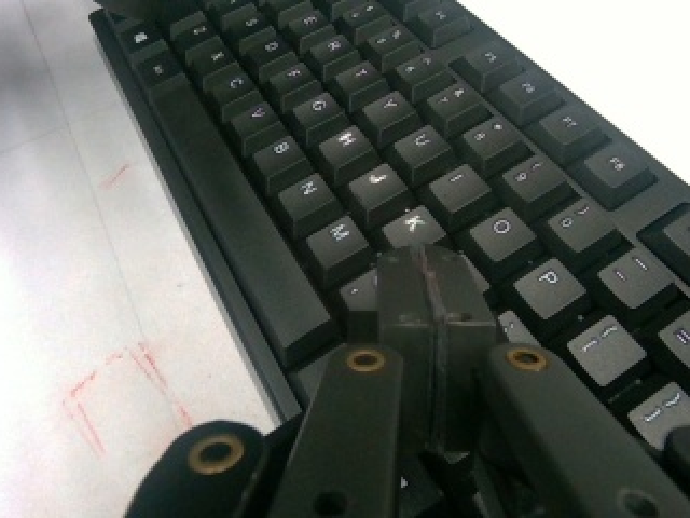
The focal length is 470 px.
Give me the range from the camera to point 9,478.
approx. 13.1 cm
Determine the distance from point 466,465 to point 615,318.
approx. 5.1 cm
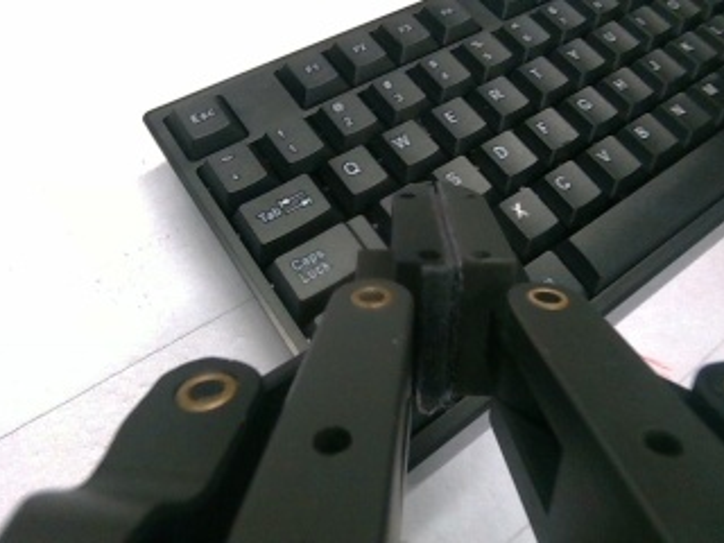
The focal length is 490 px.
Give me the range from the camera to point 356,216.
approx. 13.9 cm
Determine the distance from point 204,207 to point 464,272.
approx. 8.7 cm
